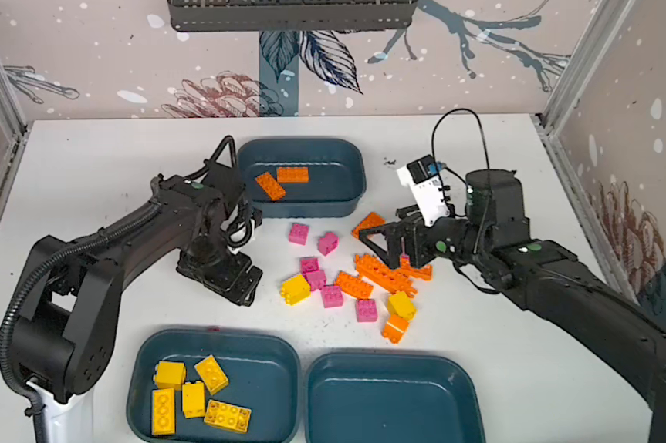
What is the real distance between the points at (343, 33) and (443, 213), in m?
0.504
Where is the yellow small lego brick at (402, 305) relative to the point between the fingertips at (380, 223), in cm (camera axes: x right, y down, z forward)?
5.4, 14.4, 7.2
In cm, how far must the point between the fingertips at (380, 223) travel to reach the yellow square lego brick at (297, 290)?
19.4
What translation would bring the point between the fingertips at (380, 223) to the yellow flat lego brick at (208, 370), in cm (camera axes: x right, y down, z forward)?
-26.6, 22.9, 0.5
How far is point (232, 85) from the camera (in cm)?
123.1
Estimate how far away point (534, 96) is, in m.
1.250
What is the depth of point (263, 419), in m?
0.833
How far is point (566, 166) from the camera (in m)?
1.222
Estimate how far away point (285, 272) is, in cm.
99.4
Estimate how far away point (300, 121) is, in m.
1.278
